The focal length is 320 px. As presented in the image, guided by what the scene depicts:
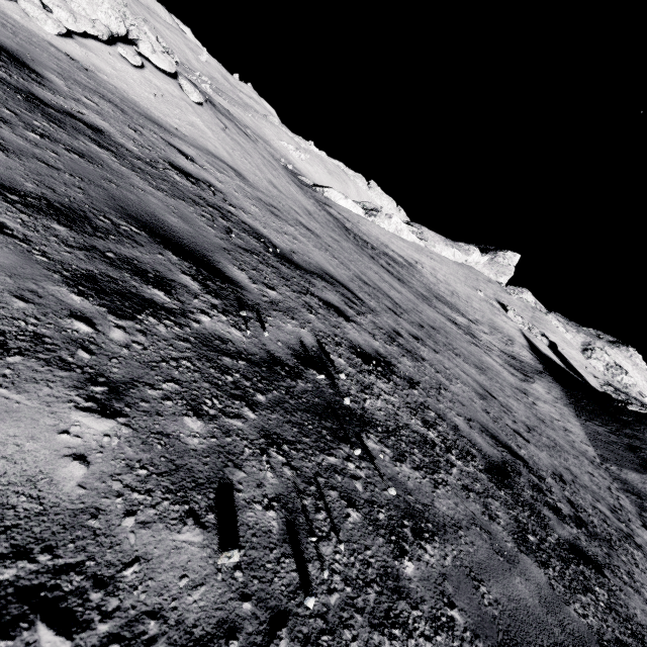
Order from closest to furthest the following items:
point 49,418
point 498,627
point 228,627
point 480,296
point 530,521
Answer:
point 228,627
point 49,418
point 498,627
point 530,521
point 480,296

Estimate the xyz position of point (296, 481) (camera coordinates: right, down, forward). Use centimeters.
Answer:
(-13, 75, 153)

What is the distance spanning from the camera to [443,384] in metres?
5.83

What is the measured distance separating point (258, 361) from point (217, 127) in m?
9.70

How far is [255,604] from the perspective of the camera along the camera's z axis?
3.19 feet

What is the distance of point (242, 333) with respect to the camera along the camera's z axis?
240 centimetres

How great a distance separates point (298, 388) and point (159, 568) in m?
1.48

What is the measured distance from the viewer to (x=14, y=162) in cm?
217

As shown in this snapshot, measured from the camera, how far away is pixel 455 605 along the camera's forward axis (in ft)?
5.12

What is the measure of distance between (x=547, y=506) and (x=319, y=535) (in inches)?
181

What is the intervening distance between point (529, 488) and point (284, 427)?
14.4ft

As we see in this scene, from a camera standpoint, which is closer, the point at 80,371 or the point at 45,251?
the point at 80,371

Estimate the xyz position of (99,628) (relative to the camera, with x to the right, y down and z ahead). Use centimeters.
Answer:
(-51, 70, 74)

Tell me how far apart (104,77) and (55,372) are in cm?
839

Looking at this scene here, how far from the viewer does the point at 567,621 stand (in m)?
2.17

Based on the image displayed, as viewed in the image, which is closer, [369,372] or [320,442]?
[320,442]

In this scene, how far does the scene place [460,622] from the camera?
1.49 meters

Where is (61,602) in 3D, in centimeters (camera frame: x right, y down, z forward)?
(-60, 64, 74)

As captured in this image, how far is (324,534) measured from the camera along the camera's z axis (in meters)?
1.37

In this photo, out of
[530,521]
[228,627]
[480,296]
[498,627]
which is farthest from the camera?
[480,296]

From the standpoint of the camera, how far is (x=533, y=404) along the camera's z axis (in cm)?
1370

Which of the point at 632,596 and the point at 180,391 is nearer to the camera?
the point at 180,391

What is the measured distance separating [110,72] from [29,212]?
24.9ft
